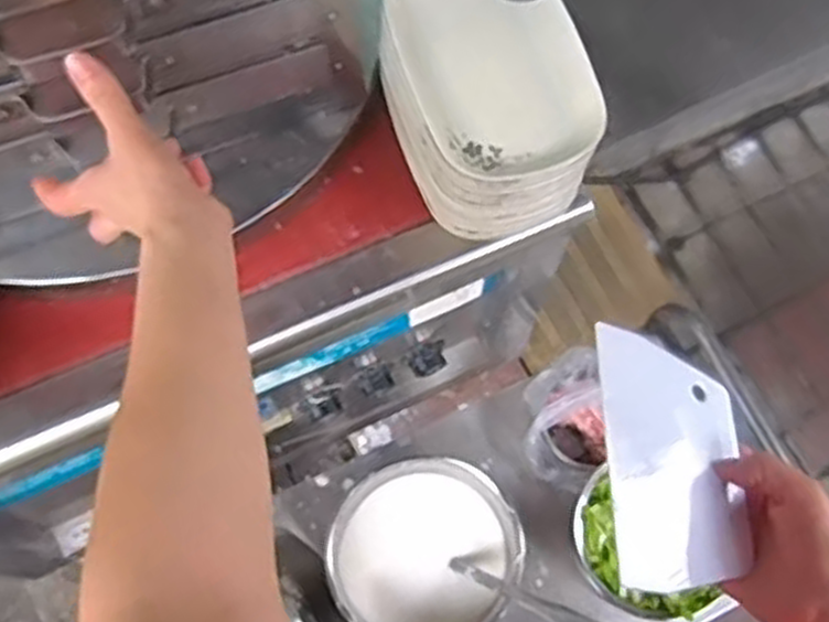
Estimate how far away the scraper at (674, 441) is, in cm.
48.0
